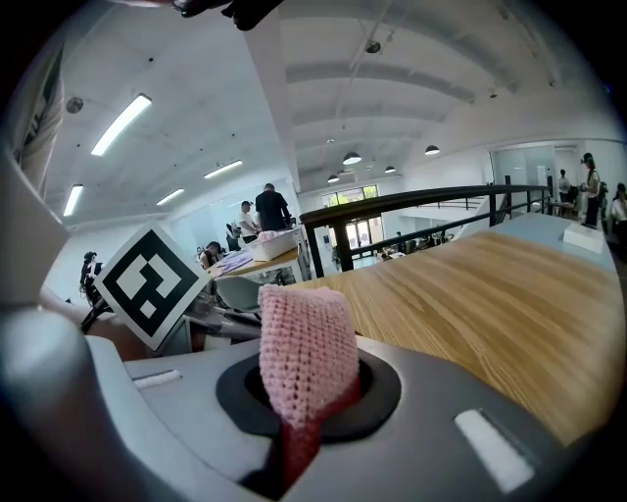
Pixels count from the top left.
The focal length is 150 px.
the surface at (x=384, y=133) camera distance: 436 cm
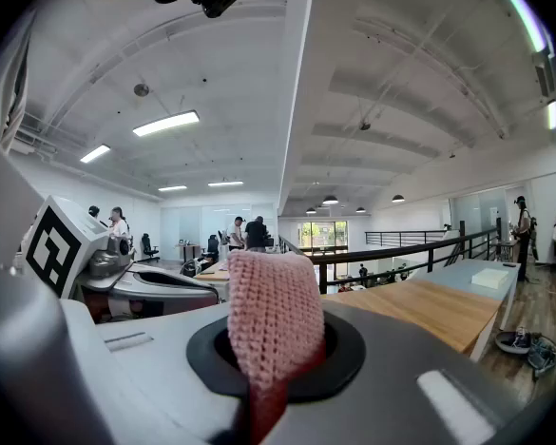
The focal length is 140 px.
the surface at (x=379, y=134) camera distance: 334 cm
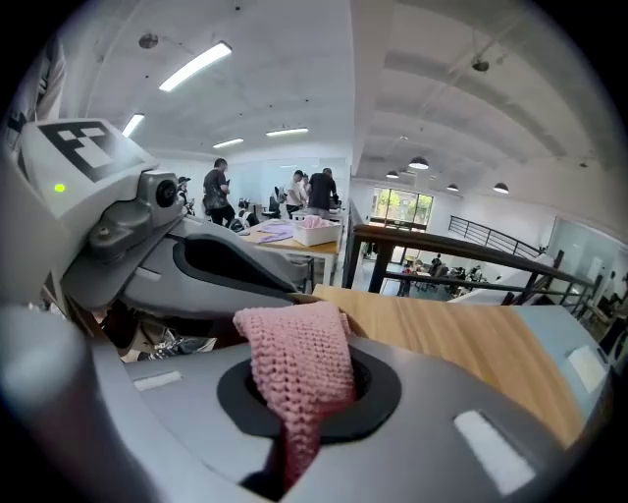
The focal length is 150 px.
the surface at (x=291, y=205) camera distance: 330 cm
